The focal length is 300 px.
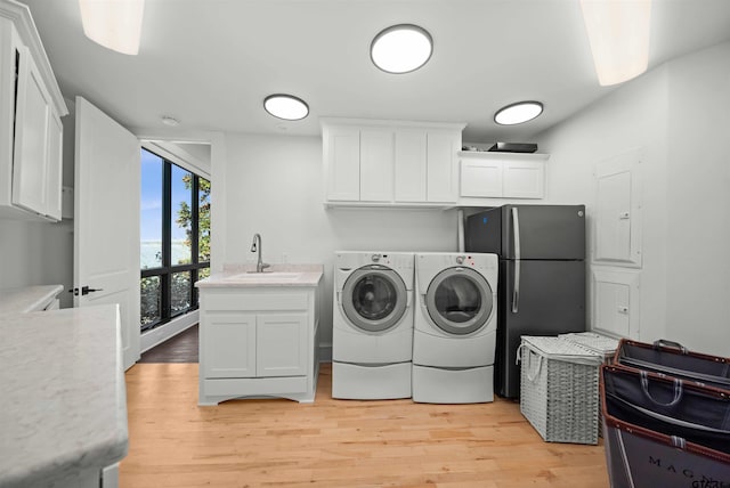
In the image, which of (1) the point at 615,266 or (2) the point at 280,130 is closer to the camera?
(1) the point at 615,266

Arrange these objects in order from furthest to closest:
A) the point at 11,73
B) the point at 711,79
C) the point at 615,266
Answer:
the point at 615,266 → the point at 711,79 → the point at 11,73

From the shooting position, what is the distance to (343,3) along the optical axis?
4.65ft

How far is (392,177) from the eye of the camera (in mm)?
2682

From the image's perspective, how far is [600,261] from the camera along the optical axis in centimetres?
223

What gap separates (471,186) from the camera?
2748 mm

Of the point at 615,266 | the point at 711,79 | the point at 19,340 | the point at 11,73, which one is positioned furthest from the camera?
the point at 615,266

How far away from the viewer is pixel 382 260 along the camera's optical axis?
2287mm

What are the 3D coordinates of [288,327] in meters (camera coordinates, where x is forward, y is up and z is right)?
(2.21, -0.62, -0.57)

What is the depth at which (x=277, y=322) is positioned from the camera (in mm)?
2197

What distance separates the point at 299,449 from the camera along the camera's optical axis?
1.72 metres

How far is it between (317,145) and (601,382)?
2.83 m

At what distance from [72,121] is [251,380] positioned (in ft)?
8.06

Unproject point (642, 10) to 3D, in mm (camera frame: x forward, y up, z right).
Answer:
(1262, 994, 1184)

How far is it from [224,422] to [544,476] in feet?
6.34

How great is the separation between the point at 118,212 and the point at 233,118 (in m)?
1.29

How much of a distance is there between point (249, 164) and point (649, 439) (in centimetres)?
332

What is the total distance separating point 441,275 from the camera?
2268 mm

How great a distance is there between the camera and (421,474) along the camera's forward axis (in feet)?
5.10

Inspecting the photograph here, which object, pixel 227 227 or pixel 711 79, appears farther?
pixel 227 227

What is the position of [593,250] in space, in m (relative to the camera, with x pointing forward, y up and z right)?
(2.28, -0.05, 1.76)

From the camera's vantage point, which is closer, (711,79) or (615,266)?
(711,79)

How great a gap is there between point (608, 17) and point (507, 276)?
158cm
